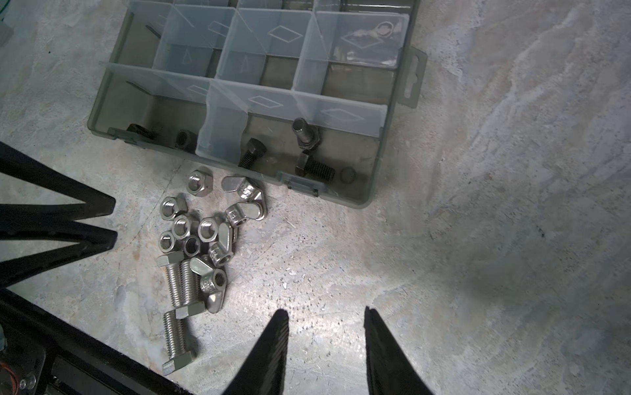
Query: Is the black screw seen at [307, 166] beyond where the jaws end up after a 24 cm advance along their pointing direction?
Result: no
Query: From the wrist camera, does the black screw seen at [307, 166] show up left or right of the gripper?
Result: With respect to the fingers, the black screw seen at [307, 166] is located on the left.
